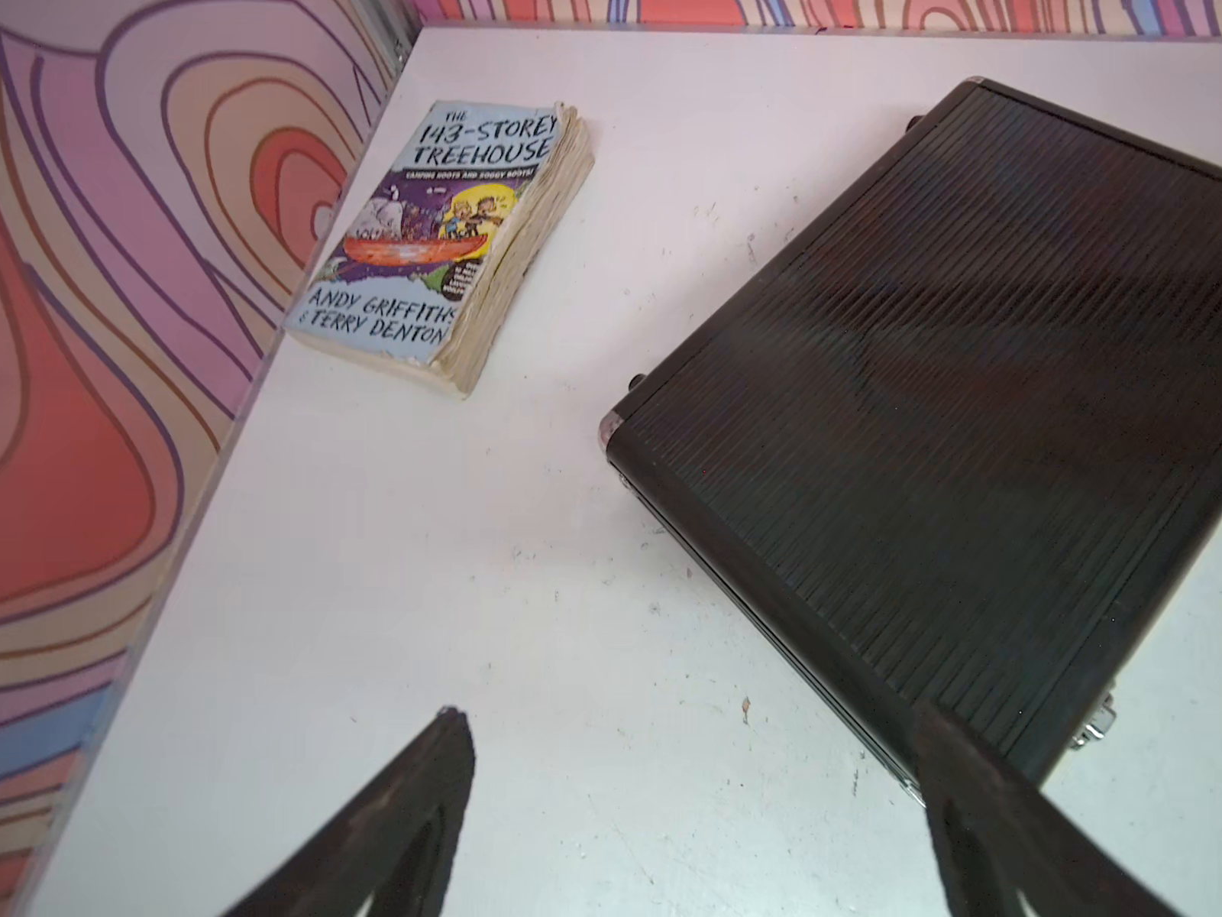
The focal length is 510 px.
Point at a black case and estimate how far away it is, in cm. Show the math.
Pixel: (1019, 397)
Opposite edges: (842, 194), (1190, 562)
Span in the image = sqrt((1190 - 842)^2 + (562 - 194)^2) = 506 px
Physical span ≈ 21.0 cm
Distance = focal length * physical span / span in the image = 510 * 21.0 / 506 = 21.2 cm
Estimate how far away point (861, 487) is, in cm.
20.8
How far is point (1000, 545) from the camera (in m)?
0.191
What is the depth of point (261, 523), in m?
0.302
